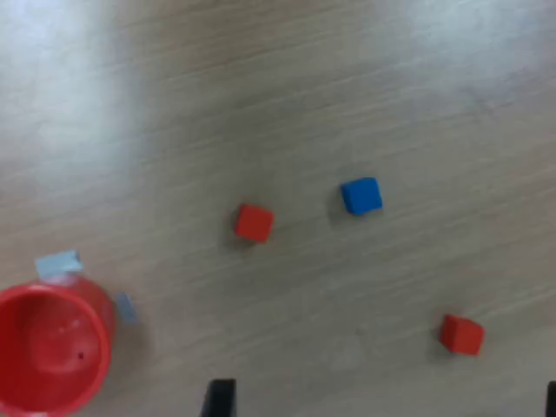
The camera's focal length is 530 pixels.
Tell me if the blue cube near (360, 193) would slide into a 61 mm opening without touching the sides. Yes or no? Yes
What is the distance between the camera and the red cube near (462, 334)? Approx. 459 mm
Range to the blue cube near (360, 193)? Approx. 436 mm
